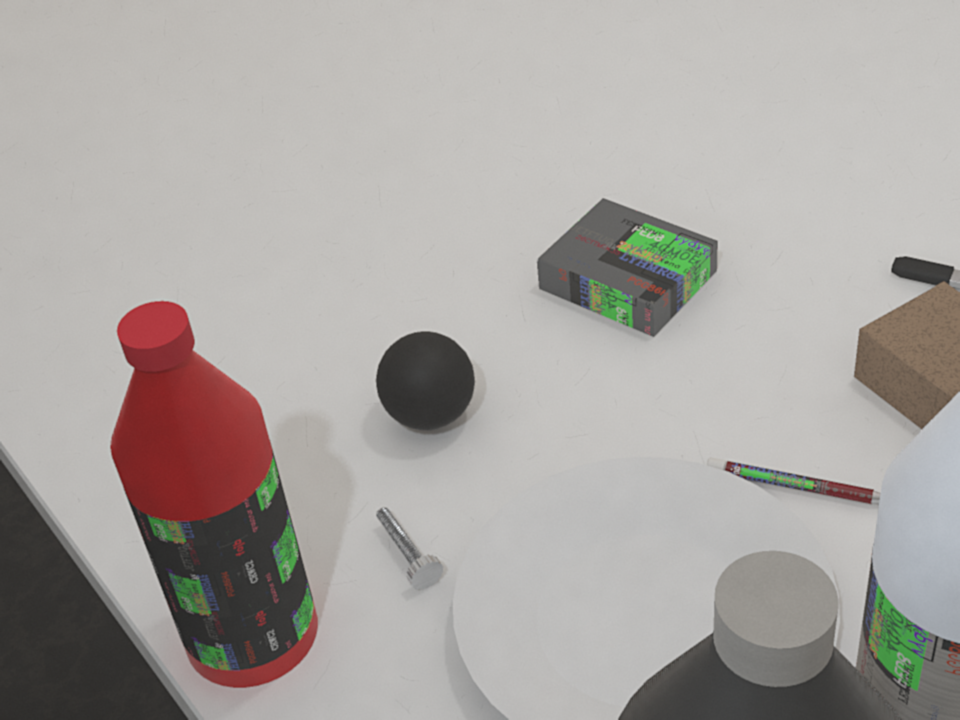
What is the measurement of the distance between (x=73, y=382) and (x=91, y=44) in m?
0.413

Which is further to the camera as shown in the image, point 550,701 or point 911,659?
point 550,701

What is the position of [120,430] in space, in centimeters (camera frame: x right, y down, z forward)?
(-15.6, 3.1, 64.2)

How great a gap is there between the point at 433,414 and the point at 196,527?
202mm

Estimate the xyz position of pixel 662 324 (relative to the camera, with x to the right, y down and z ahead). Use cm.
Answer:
(11.1, -2.2, 89.5)

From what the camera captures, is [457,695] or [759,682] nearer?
[759,682]

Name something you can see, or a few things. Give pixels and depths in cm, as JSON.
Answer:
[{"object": "ball", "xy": [425, 380], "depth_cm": 81.4}, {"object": "bottle", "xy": [210, 505], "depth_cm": 64.4}]

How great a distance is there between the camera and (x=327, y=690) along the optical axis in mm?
728

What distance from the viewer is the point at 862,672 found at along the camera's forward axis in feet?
1.983

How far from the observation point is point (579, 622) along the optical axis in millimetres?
739

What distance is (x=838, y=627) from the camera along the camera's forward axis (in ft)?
2.310

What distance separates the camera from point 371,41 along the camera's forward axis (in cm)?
117.6

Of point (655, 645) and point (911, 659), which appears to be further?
point (655, 645)

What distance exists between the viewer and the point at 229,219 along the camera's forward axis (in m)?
1.020

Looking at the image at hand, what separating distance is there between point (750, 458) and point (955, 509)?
0.305 m

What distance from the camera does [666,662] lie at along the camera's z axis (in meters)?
0.717

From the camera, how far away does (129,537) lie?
2.669 ft

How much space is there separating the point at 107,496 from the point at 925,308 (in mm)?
475
